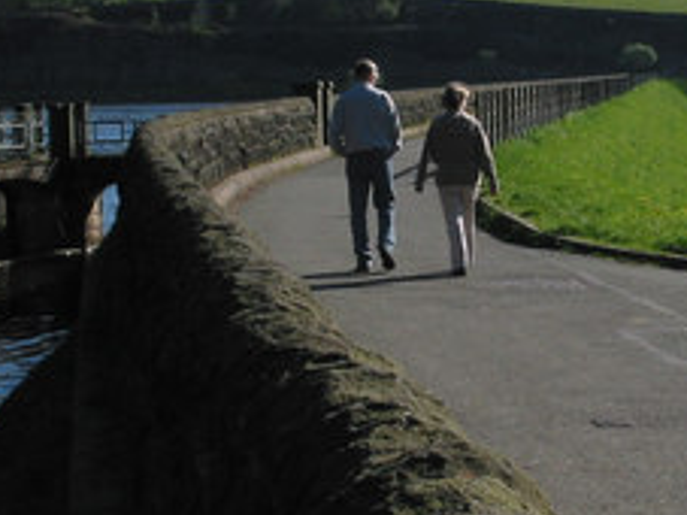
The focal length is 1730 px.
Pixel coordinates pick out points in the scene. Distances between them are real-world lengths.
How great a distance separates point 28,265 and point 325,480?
1912 inches

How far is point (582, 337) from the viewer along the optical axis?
12.2 m

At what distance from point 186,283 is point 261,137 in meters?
18.7

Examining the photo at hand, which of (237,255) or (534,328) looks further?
(534,328)

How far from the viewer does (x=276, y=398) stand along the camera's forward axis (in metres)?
5.40

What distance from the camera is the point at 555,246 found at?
1881 centimetres

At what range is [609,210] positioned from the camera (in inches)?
874

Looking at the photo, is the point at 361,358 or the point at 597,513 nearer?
the point at 361,358

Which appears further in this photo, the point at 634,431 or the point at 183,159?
the point at 183,159

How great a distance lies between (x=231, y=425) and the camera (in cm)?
597

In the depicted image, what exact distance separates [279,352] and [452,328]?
6.75 metres

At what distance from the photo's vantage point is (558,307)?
45.1ft

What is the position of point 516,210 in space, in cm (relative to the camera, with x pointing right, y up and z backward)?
(217, 59, -2168)

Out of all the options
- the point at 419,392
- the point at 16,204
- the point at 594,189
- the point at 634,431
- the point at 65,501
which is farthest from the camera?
the point at 16,204

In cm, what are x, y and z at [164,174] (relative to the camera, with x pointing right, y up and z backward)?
(-149, 69, -1462)

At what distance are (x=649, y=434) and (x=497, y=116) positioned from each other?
98.0 feet

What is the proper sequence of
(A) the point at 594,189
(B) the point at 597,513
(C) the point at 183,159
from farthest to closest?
(A) the point at 594,189 > (C) the point at 183,159 > (B) the point at 597,513

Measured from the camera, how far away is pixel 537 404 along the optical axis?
9712mm

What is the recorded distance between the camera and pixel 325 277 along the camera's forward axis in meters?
15.3

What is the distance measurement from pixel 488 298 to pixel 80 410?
135 inches

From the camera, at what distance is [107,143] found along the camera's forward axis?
204 ft

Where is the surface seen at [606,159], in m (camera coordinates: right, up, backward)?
(5.19, 1.94, -34.00)

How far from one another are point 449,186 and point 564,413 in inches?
227
